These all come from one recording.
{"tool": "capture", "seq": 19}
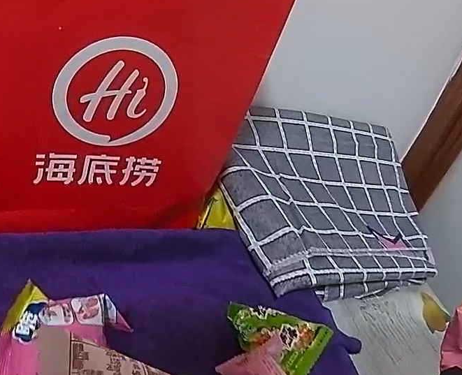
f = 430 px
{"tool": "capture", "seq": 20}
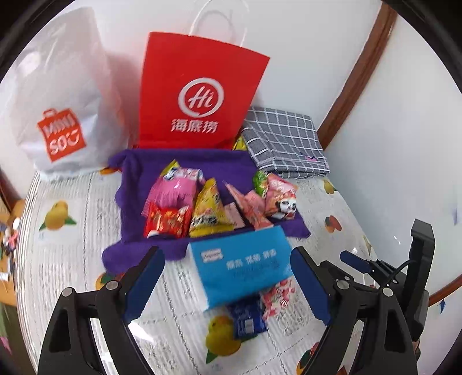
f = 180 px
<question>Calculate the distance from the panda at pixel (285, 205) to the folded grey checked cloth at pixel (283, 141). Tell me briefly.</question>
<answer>They're about 0.252 metres apart.</answer>
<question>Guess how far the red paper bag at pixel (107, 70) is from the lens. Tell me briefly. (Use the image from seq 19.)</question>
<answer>The depth is 0.260 metres.</answer>
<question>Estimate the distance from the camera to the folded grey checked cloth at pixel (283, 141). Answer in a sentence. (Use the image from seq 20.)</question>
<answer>The camera is 0.478 metres from the folded grey checked cloth at pixel (283, 141).</answer>
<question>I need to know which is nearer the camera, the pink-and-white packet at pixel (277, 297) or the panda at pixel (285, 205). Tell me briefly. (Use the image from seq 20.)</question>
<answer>Looks like the pink-and-white packet.</answer>
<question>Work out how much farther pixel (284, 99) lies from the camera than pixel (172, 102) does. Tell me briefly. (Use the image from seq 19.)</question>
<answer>Roughly 0.222 metres.</answer>
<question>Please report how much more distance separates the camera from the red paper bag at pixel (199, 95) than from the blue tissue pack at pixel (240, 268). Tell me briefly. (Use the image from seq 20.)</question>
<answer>The gap is 0.066 metres.</answer>
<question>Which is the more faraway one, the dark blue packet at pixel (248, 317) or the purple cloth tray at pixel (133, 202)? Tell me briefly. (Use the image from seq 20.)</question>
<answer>The purple cloth tray, it's more distant.</answer>
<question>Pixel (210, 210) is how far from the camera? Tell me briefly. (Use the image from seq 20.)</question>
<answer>I'd estimate 0.254 metres.</answer>
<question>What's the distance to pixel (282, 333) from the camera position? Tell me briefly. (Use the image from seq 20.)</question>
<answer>The camera is 0.215 metres from pixel (282, 333).</answer>
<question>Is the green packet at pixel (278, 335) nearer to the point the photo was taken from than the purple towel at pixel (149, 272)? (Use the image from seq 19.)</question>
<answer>Yes</answer>
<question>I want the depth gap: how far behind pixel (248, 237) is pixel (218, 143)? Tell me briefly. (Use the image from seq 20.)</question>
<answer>by 0.144 metres</answer>
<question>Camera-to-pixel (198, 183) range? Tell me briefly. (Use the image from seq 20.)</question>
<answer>It's about 0.282 metres away.</answer>
